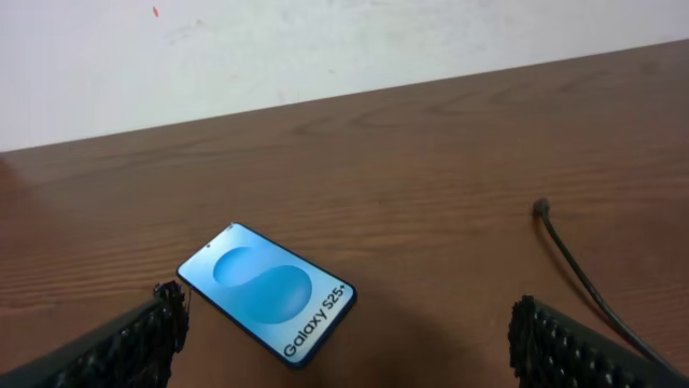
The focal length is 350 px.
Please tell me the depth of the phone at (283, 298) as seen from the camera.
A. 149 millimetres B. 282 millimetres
B
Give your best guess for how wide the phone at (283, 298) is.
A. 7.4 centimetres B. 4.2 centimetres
A
